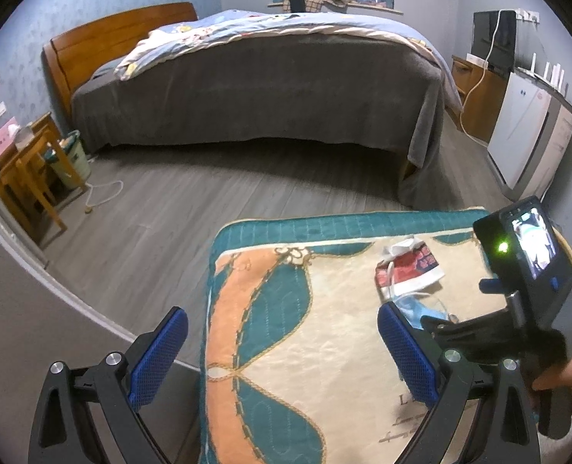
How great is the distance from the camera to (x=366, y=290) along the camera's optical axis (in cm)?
28.1

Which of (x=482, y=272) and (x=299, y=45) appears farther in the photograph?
(x=299, y=45)

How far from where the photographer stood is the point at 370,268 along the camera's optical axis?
0.298 metres

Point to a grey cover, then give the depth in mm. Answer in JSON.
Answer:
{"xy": [264, 83], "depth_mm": 633}

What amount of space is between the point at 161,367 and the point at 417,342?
10.2cm

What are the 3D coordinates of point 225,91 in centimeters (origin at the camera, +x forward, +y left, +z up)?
(68.3, 20.1, 47.8)

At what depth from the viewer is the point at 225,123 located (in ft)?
2.542

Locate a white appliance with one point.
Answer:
[527,137]

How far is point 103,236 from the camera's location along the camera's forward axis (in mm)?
684

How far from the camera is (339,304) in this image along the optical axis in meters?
0.272

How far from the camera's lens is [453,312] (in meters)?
0.248

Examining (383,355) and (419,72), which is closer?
(383,355)

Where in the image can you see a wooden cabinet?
(476, 99)

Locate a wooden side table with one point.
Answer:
(25, 172)

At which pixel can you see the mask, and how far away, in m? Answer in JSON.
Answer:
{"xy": [419, 312], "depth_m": 0.221}

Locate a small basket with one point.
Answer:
(71, 160)

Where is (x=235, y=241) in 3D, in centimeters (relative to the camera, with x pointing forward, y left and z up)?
(33.3, 7.2, -1.3)

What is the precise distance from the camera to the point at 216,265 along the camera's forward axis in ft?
1.060

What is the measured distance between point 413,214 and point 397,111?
38.0 cm

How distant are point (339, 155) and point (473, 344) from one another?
856mm

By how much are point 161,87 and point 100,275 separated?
741mm

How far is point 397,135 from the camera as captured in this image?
593mm

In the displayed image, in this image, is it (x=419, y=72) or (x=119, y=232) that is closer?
(x=419, y=72)
